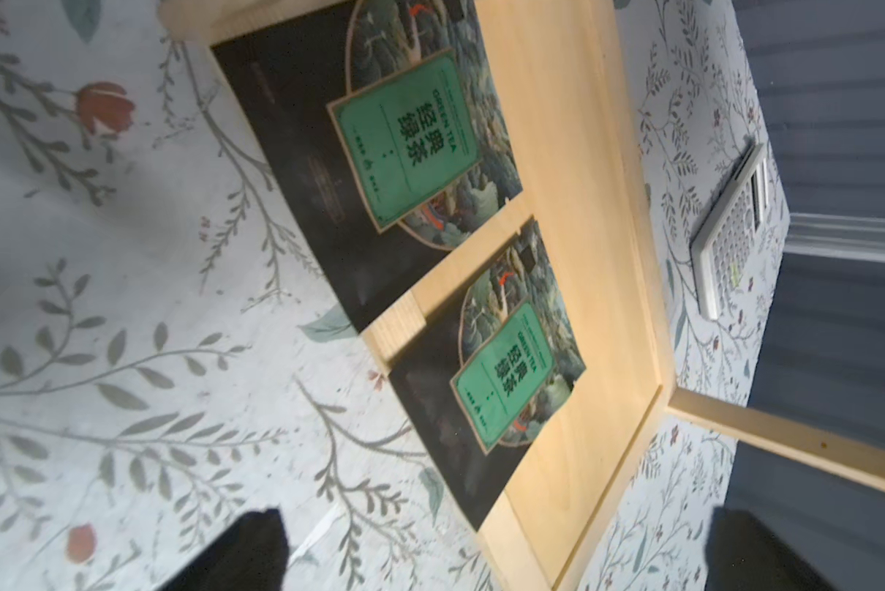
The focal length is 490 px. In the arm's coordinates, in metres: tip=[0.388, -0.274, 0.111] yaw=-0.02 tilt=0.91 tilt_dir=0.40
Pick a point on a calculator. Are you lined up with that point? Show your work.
Calculator: pixel (722, 245)
Going straight down, the gripper lands at: (261, 397)
Offset right in the picture ≈ 0.378 m
Offset up in the picture ≈ 0.010 m
Picture right, in the arm's axes = (cos(yaw), sin(yaw)) = (cos(-0.02), sin(-0.02)) = (1.000, -0.020)
Picture up, in the arm's axes = (-sin(yaw), cos(yaw)) = (0.020, 1.000)
Move = offset right * picture right + offset up * picture up = 0.378 * (1.000, -0.020) + 0.010 * (0.020, 1.000) = (0.378, 0.002) m
New position = tip + move = (0.388, -0.274) + (0.378, 0.002) = (0.766, -0.272) m
Length of the move = sqrt(0.378^2 + 0.002^2) = 0.378 m
Lined up (within 0.02 m)? 0.378 >= 0.02, so no
